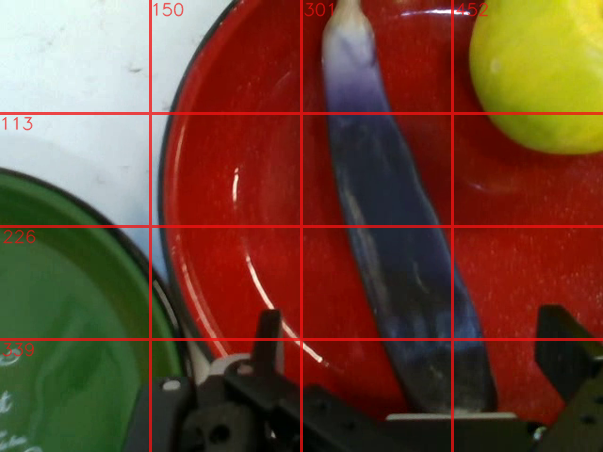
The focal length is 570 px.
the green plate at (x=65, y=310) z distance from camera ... 263 mm
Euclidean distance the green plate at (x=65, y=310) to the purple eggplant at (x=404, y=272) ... 155 mm
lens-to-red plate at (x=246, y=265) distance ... 261 mm
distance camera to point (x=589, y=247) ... 262 mm
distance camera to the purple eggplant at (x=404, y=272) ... 223 mm
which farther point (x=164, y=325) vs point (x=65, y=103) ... Point (x=65, y=103)
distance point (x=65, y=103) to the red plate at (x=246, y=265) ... 123 mm
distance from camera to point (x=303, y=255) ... 265 mm
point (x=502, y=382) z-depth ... 253 mm
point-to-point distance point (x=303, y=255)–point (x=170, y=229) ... 63 mm
